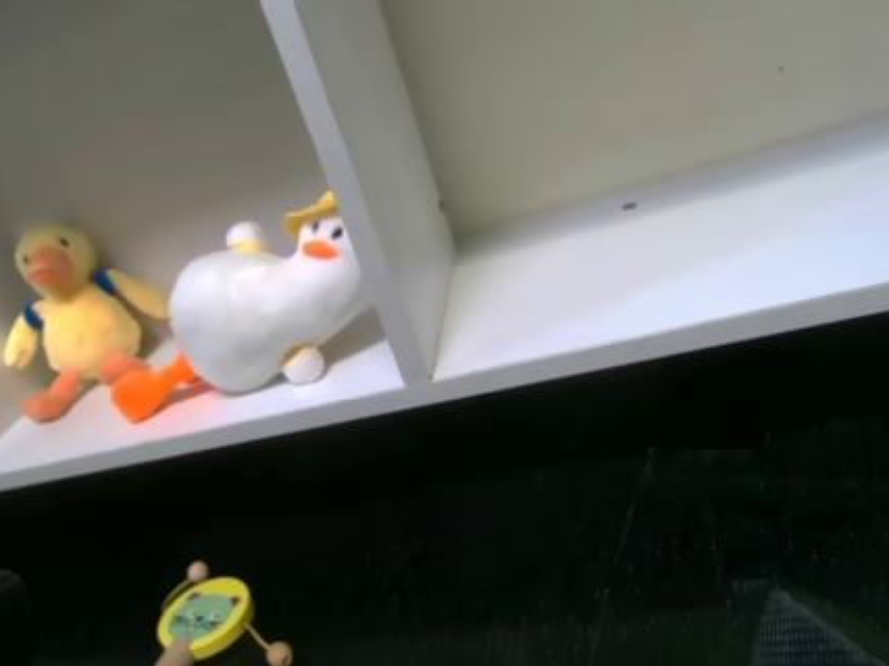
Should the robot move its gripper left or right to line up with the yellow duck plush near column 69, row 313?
left
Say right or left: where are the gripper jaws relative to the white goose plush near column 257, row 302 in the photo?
right
